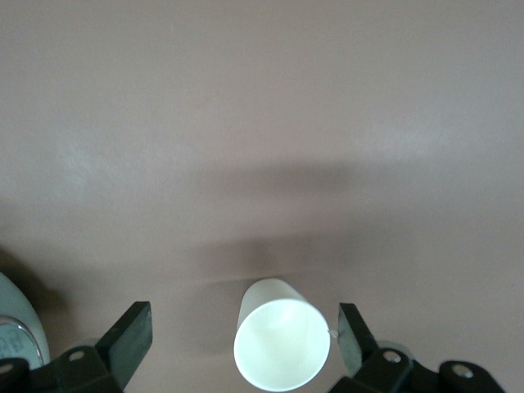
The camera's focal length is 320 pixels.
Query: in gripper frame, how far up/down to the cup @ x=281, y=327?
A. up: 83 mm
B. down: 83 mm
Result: B. down: 83 mm
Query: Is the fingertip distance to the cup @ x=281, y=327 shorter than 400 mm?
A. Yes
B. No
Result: A. Yes
